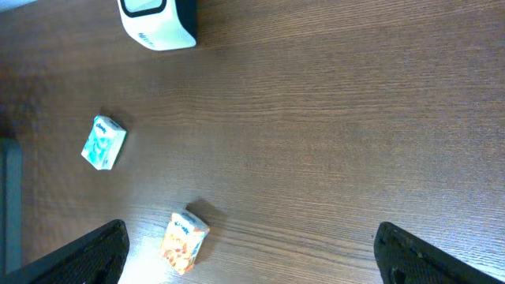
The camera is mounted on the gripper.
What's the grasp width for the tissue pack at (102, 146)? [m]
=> Close to 0.054 m.
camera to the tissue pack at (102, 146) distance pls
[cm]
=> It's 40.5 cm away.
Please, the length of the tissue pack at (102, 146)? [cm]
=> Around 7.9 cm, longest side.
